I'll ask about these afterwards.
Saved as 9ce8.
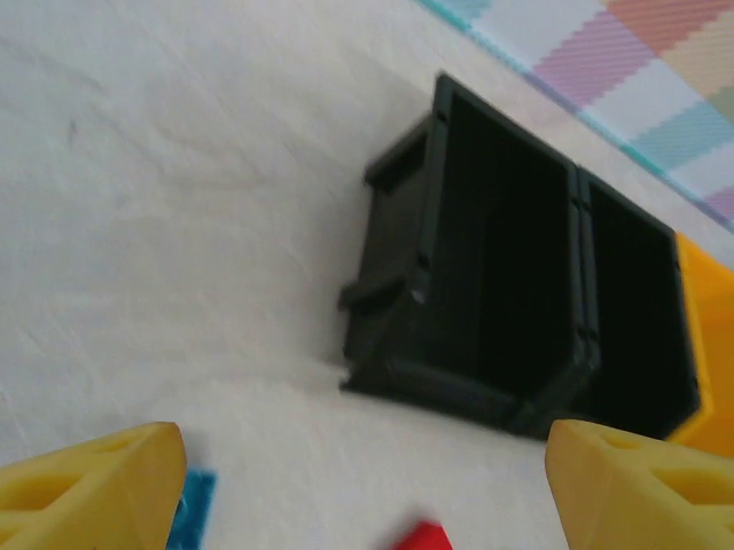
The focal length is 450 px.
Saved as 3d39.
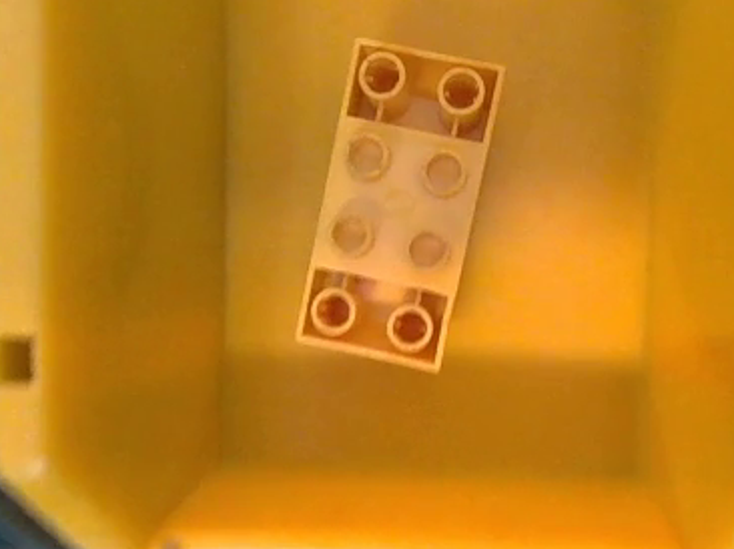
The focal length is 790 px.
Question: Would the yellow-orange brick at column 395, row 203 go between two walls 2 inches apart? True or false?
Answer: true

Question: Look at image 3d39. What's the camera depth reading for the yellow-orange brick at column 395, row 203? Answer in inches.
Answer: about 6.3 inches

